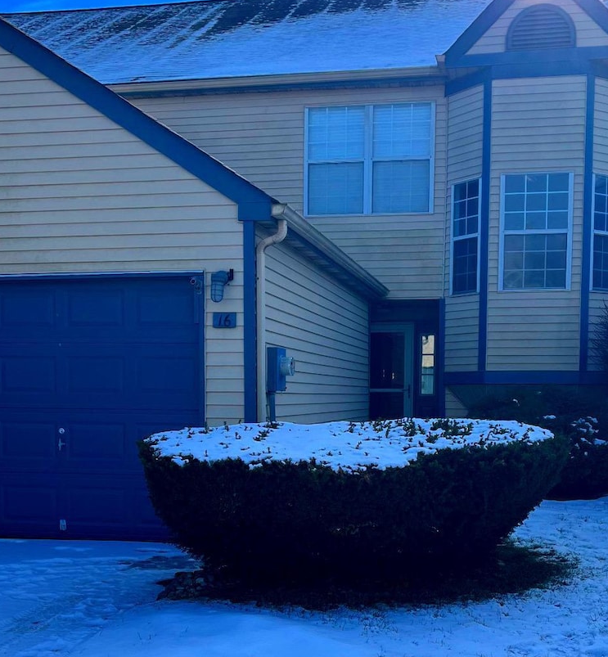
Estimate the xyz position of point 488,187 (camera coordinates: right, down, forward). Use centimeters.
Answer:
(281, -215, 1255)

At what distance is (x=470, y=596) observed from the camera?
230 inches

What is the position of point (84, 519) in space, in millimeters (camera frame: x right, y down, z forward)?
(-2163, 1889, 7918)

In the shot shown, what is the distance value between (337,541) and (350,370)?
756cm

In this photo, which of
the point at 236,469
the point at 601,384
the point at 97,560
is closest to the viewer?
the point at 236,469

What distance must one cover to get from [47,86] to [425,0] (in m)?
10.5

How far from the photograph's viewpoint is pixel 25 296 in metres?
8.04

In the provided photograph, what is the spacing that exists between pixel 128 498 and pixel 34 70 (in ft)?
14.1

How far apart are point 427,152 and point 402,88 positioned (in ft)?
3.62

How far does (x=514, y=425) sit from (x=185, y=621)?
3.42 metres

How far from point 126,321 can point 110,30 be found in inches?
422

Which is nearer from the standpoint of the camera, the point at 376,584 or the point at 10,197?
the point at 376,584

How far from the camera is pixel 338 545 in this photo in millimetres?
5540

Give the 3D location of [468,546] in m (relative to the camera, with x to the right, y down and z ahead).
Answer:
(1.20, 1.60, 6.05)

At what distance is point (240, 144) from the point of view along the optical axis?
45.1 feet

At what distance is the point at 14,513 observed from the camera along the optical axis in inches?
316

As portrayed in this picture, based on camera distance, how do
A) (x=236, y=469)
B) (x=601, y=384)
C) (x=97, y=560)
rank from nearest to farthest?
1. (x=236, y=469)
2. (x=97, y=560)
3. (x=601, y=384)

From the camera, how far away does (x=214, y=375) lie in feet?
25.3

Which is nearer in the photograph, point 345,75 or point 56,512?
point 56,512

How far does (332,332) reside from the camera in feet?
37.2

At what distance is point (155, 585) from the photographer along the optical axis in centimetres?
621

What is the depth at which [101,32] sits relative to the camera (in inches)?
647

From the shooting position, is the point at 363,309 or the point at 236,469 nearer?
the point at 236,469
